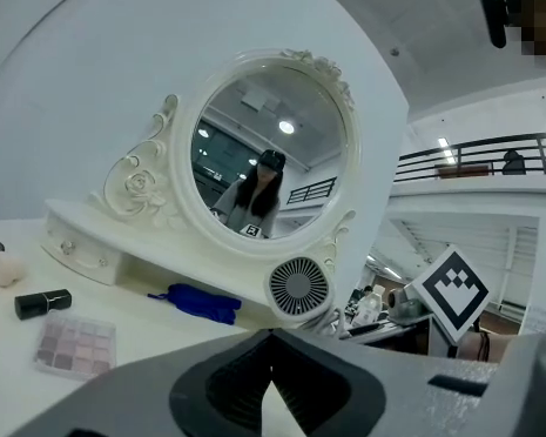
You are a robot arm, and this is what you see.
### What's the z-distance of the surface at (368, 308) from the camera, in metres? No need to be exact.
0.43

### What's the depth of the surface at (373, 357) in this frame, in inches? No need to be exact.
2

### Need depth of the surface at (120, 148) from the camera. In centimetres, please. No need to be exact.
32

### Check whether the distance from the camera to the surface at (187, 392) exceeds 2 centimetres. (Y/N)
Y.

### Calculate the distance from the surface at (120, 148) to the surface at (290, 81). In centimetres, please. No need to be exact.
53

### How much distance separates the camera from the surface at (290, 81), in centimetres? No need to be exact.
52

